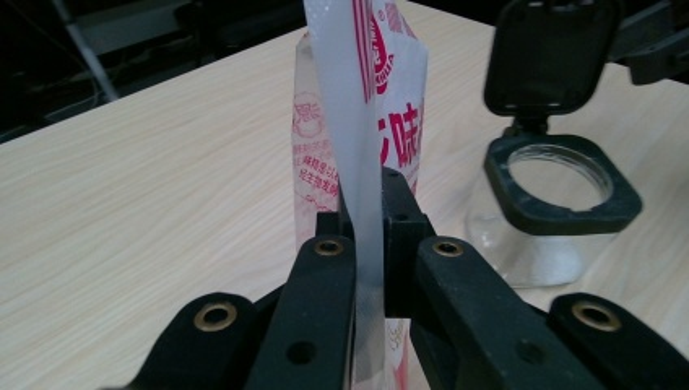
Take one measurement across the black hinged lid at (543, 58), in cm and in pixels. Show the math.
Real span: about 7.0 cm
Edge pixels: (491, 58), (605, 58)
Span in pixels = 605 - 491 = 114 px
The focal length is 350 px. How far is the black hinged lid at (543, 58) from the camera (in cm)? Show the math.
Distance = focal length * real span / span in pixels = 350 * 7.0 / 114 = 21.5 cm
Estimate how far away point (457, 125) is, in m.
0.379
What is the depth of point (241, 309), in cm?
5.9
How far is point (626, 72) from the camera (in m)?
0.444
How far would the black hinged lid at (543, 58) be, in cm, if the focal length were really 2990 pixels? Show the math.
Distance = focal length * real span / span in pixels = 2990 * 7.0 / 114 = 183.6 cm
